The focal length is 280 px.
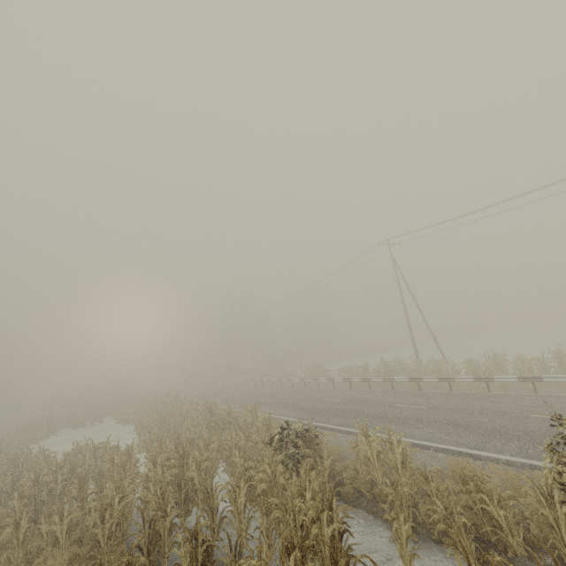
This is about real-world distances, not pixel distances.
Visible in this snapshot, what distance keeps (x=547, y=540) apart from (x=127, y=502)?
1001cm

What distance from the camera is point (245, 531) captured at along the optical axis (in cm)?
739

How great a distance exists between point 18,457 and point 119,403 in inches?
866

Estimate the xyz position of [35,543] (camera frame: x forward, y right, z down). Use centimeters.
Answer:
(800, -699, 736)

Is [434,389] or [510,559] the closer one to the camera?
[510,559]

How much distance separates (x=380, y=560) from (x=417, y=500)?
1763mm

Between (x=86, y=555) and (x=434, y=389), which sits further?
(x=434, y=389)

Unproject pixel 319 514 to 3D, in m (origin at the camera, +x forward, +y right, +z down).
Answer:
(5.59, 0.73, 4.57)

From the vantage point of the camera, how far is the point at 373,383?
78.4 ft

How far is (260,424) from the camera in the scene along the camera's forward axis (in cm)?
1365

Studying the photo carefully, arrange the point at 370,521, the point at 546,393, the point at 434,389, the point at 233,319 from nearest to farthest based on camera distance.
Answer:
the point at 370,521 → the point at 546,393 → the point at 434,389 → the point at 233,319

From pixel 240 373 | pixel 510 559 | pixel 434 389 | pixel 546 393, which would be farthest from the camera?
pixel 240 373

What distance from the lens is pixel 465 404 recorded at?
44.0 feet

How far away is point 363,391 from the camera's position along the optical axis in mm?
20562

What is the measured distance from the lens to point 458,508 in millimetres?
5289

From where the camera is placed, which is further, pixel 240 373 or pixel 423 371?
pixel 240 373
